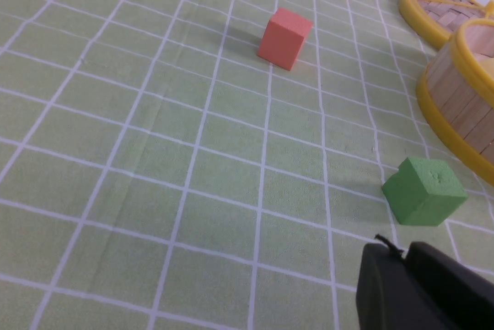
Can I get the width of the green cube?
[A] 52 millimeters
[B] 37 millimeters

A

